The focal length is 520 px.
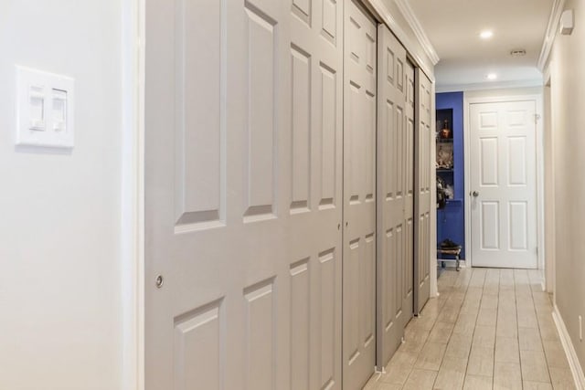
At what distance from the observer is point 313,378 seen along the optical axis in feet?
6.84

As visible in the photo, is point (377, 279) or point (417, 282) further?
point (417, 282)

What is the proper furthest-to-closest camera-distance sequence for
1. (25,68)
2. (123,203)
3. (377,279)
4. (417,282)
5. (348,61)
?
1. (417,282)
2. (377,279)
3. (348,61)
4. (123,203)
5. (25,68)

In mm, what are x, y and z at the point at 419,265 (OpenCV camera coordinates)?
(1087, 604, 4453)

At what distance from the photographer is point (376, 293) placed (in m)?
3.11

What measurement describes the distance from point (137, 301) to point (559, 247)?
383 centimetres

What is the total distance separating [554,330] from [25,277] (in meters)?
4.09

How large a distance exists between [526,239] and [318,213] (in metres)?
5.57

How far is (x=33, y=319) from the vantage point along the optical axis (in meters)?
0.82

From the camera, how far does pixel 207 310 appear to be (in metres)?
1.33

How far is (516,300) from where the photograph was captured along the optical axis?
5016mm

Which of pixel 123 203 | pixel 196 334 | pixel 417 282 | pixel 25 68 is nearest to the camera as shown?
pixel 25 68

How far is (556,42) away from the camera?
13.2 feet

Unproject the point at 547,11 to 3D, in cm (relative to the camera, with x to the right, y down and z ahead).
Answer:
(195, -141, 397)

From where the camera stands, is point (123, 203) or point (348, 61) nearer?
point (123, 203)

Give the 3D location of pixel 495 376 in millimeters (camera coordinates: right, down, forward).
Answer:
(1187, 1062, 3027)

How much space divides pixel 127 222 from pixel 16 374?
318 millimetres

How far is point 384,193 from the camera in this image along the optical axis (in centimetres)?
316

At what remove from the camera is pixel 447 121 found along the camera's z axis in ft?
23.9

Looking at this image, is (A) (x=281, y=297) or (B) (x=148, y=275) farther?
(A) (x=281, y=297)

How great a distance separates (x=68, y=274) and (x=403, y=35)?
129 inches

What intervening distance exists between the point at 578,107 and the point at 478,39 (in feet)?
6.70

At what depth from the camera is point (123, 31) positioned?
0.99 m
